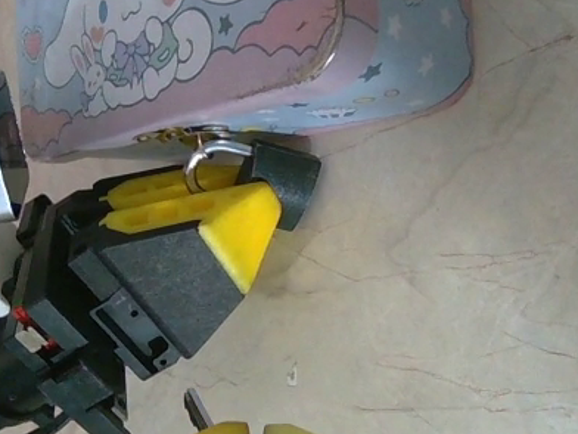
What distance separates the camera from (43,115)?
23.8 centimetres

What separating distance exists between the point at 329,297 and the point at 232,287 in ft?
0.140

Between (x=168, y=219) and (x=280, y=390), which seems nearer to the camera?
(x=168, y=219)

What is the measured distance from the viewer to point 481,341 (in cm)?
19.1

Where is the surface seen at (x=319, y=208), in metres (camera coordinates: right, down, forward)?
(0.012, -0.003, 0.235)

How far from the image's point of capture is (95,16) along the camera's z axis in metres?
0.207

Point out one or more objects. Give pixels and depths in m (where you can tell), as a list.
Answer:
- pouch (267, 14): 0.149 m
- key (198, 408)
- padlock (285, 180): 0.224 m

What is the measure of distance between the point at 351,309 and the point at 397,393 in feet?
0.115

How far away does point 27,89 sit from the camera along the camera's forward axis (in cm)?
24.8

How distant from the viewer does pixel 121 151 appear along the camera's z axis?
0.727 feet

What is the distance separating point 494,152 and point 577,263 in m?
0.041

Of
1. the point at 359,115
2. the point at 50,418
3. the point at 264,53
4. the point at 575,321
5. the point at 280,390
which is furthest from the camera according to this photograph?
the point at 280,390

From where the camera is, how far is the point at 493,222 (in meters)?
0.188

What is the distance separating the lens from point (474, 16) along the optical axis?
7.51 inches

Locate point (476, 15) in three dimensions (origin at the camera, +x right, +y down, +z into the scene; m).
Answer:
(0.059, -0.064, 0.190)

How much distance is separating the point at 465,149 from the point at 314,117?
0.050m

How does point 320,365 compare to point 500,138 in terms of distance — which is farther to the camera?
point 320,365

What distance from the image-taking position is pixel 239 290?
21.3 centimetres
